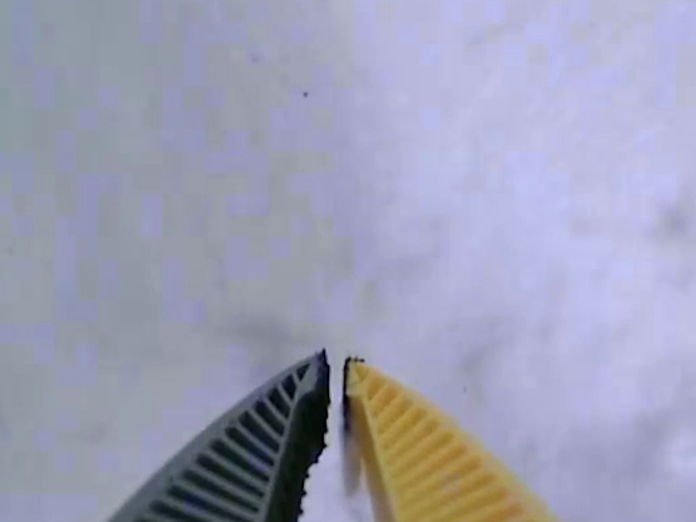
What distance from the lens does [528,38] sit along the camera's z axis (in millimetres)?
135

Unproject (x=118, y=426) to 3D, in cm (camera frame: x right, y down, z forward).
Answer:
(-4.9, 3.6, 13.2)

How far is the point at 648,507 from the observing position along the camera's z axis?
0.472ft

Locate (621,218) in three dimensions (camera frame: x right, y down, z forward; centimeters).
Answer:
(6.4, -1.0, 13.9)

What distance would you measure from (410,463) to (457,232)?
0.056m

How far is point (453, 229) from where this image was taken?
0.445ft

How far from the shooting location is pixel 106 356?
0.431ft

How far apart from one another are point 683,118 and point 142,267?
0.127 metres

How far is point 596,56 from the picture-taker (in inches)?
5.37

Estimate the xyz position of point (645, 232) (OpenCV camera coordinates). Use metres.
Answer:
(0.070, -0.007, 0.140)

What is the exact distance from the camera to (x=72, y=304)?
0.130m

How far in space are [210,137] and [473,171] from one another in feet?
0.189

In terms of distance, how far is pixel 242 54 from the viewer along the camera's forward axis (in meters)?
0.130

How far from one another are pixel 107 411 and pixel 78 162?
0.173 feet

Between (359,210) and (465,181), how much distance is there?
0.025 meters

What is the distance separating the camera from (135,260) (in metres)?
0.131

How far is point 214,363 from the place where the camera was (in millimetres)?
133

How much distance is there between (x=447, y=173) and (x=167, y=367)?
0.075m
